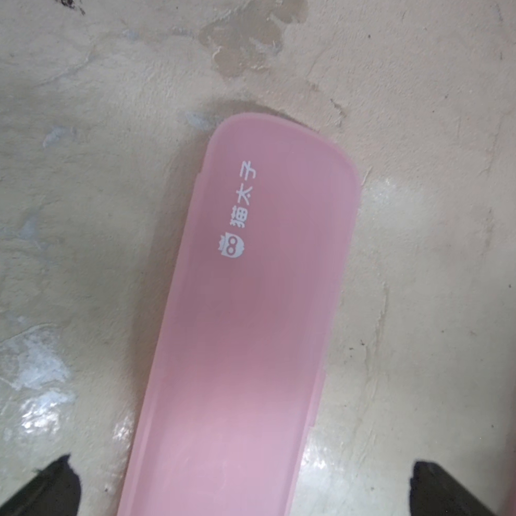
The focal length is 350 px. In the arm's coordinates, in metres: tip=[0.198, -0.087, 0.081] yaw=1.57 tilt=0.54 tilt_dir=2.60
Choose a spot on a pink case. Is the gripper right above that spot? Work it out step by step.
Pink case: pixel (230, 403)
Spot straight below the gripper: (213, 409)
Offset right in the image ≈ 0.007 m
Offset up in the image ≈ 0.002 m
Image right, in the arm's axes = (cos(yaw), sin(yaw)) = (cos(1.57), sin(1.57)) = (0.001, 1.000)
Image up, in the arm's axes = (-sin(yaw), cos(yaw)) = (-1.000, 0.001)
Move = offset right × image right + offset up × image up = 0.007 × (0.001, 1.000) + 0.002 × (-1.000, 0.001) = (-0.002, 0.007) m
Target = tip + move = (0.198, -0.087) + (-0.002, 0.007) = (0.196, -0.080) m
Distance to move = √((-0.002)² + 0.007²) = 0.007 m
Lined up (within 0.02 m)? 0.007 < 0.02, so yes
